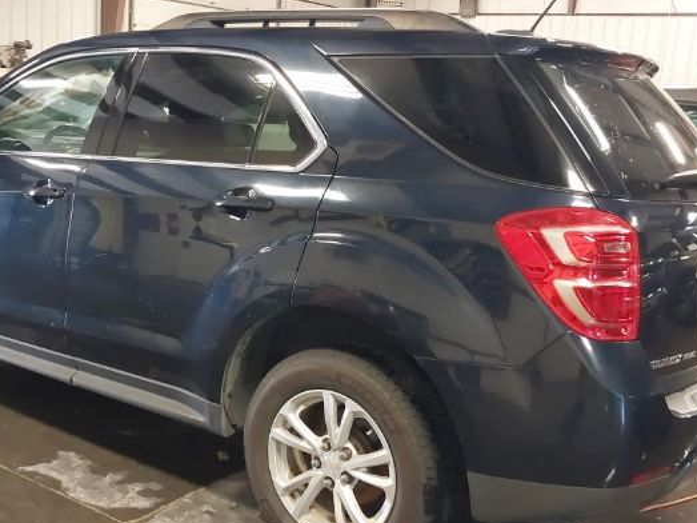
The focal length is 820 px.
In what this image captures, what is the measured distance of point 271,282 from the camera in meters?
2.51

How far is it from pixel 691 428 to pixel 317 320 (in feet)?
3.67

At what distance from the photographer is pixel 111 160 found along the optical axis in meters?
3.00

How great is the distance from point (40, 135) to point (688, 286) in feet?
8.26

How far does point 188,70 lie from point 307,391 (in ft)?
4.14

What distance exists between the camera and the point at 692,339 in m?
2.39

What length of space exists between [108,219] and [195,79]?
0.60 m

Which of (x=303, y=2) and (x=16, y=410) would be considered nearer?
(x=16, y=410)

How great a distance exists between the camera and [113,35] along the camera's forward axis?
3316 millimetres

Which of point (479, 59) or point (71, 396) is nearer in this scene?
point (479, 59)

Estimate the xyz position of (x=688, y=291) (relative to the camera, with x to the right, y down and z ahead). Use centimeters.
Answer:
(95, 9, 236)

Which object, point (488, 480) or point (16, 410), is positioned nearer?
point (488, 480)

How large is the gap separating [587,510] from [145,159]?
1.86 metres

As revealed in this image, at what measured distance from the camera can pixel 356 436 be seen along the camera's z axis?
8.26ft

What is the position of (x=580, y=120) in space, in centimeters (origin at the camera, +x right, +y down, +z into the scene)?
(64, -39, 233)

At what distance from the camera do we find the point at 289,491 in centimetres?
260

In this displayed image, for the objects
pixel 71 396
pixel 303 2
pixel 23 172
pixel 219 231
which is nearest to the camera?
pixel 219 231

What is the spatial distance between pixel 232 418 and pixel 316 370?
471 millimetres

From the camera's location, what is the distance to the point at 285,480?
103 inches

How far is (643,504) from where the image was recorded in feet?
7.41

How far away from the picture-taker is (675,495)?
11.2ft

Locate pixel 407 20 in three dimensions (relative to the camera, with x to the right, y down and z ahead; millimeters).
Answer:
(182, -757, 2623)

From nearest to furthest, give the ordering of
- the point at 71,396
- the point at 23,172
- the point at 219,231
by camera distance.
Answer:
the point at 219,231, the point at 23,172, the point at 71,396
